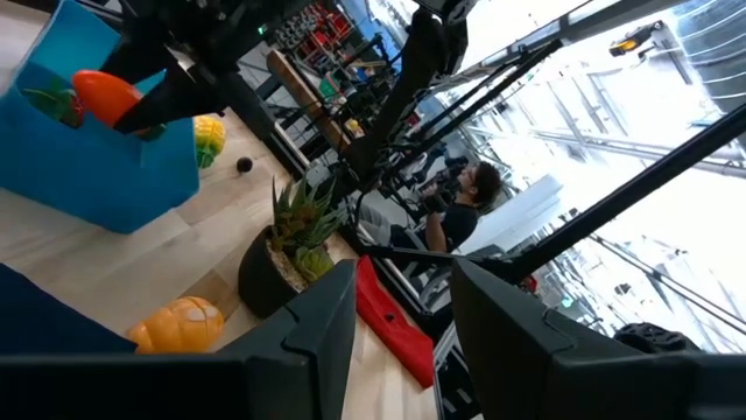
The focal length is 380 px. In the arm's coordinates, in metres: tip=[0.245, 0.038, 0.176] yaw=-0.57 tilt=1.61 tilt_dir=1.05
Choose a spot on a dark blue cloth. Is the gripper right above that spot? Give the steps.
Dark blue cloth: at (44, 328)
Going straight down, the gripper lands: below the picture
Error right in the picture ≈ -0.067 m
Error up in the picture ≈ 0.078 m
Picture right, in the arm's axes = (cos(yaw), sin(yaw)) = (cos(-0.57), sin(-0.57)) = (0.842, -0.540)
Picture up, in the arm's axes = (-sin(yaw), cos(yaw)) = (0.540, 0.842)
Move = error right * picture right + error up * picture up = -0.067 * (0.842, -0.540) + 0.078 * (0.540, 0.842) = (-0.014, 0.102) m
Goal = tip + move = (0.245, 0.038) + (-0.014, 0.102) = (0.231, 0.140) m
Distance to move = sqrt((-0.014)^2 + 0.102^2) = 0.103 m
Lined up (within 0.02 m)? 0.103 >= 0.02, so no
